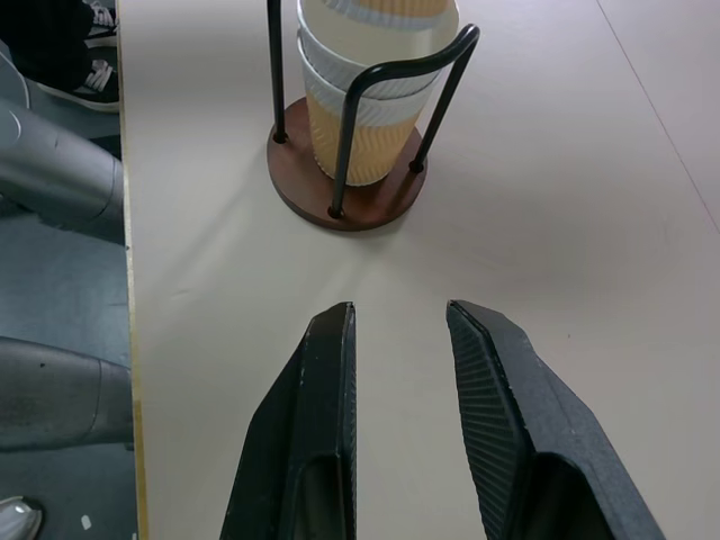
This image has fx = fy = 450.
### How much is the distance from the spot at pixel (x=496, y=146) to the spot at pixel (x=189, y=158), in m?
0.212 m.

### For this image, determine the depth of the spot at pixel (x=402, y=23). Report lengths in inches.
7.1 in.

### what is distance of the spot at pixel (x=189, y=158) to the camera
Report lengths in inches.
11.3 in.

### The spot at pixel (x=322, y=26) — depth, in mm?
187 mm.

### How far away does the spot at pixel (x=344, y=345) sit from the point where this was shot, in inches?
3.1 in.

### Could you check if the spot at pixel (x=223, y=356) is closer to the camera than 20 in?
Yes.

